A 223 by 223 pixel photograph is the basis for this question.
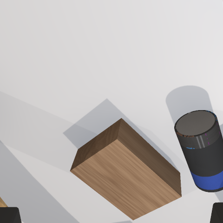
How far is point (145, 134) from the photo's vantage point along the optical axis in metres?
0.253

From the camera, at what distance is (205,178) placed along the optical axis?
0.747 ft

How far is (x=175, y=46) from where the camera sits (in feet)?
0.675

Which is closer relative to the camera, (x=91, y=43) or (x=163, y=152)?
(x=91, y=43)

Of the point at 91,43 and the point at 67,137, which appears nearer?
the point at 91,43

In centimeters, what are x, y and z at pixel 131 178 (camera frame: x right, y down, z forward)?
(1.8, 5.6, 24.5)

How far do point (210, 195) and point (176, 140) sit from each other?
78 mm

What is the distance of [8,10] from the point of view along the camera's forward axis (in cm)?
21.0

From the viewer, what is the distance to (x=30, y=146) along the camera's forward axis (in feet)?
0.924

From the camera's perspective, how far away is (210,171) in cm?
22.2

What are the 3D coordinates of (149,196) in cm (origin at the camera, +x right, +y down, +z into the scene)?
(3.4, 7.5, 25.4)

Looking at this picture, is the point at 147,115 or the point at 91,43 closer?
the point at 91,43

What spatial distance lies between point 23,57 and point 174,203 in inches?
7.97

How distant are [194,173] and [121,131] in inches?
2.69

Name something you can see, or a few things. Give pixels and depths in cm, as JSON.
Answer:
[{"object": "block", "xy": [127, 171], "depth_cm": 24.1}, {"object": "battery", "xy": [204, 150], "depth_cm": 21.2}]

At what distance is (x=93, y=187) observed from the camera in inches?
10.14

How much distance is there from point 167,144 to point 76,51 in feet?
0.369

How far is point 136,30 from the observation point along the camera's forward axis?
0.669 feet
